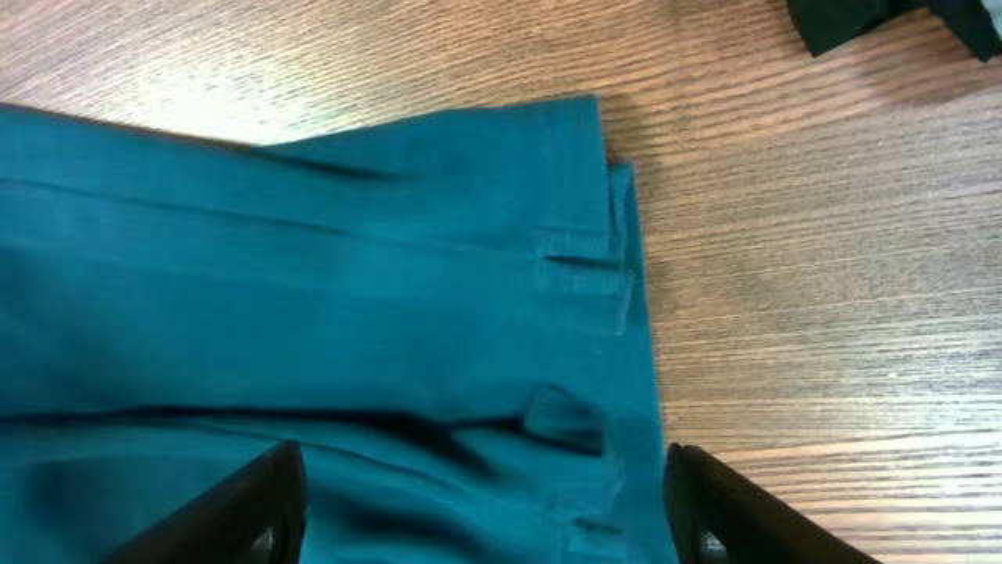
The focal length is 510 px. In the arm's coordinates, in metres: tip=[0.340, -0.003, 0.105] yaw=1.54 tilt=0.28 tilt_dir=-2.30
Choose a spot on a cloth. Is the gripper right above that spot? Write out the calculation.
Cloth: at (356, 292)
Going straight down, the gripper lands at: (558, 301)
Error right in the image ≈ -0.089 m
Error up in the image ≈ -0.004 m
Image right, in the arm's axes = (cos(yaw), sin(yaw)) = (cos(1.54), sin(1.54)) = (0.031, 1.000)
Image up, in the arm's axes = (-sin(yaw), cos(yaw)) = (-1.000, 0.031)
Move = error right * image right + error up * image up = -0.089 * (0.031, 1.000) + (-0.004) * (-1.000, 0.031) = (0.001, -0.089) m
New position = tip + move = (0.340, -0.003) + (0.001, -0.089) = (0.341, -0.092) m
Distance to move = sqrt(0.001^2 + (-0.089)^2) = 0.089 m
Lined up (within 0.02 m)? 0.089 >= 0.02, so no
